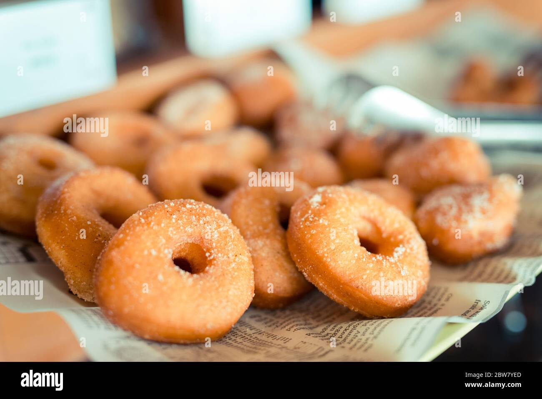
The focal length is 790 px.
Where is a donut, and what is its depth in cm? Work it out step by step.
Pixel: (175, 273)
Edge pixels: (95, 282), (252, 266)
Size in the image = sqrt((252 - 95)**2 + (282 - 266)**2) = 158 px
Actual size ~ 8.3 cm
Depth = focal length * actual size / size in the image = 790 * 8.3 / 158 = 41.5 cm
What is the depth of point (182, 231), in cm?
42.6
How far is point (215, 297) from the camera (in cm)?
41.6
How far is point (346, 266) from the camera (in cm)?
44.3
